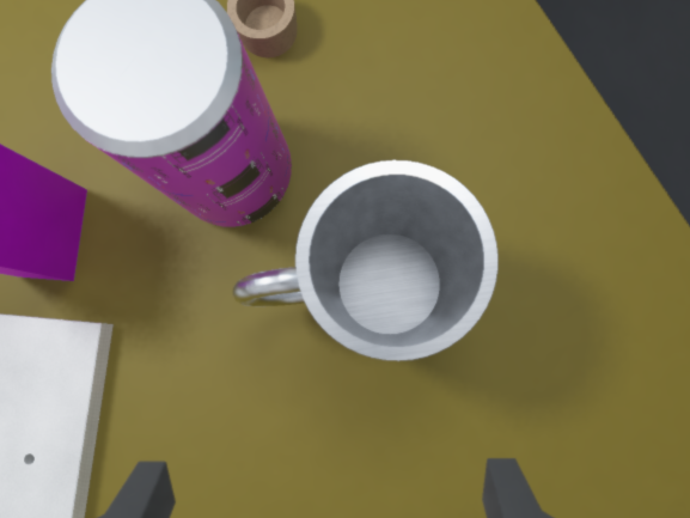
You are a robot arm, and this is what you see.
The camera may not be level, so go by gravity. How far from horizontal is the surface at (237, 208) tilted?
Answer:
90 degrees
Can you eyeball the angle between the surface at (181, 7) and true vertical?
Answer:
90 degrees
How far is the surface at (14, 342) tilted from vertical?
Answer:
90 degrees
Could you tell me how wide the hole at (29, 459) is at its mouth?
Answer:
0.6 centimetres
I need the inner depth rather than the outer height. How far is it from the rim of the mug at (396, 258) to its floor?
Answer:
8.8 centimetres
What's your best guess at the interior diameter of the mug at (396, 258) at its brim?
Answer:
6.4 centimetres
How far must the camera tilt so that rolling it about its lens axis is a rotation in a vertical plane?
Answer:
81 degrees
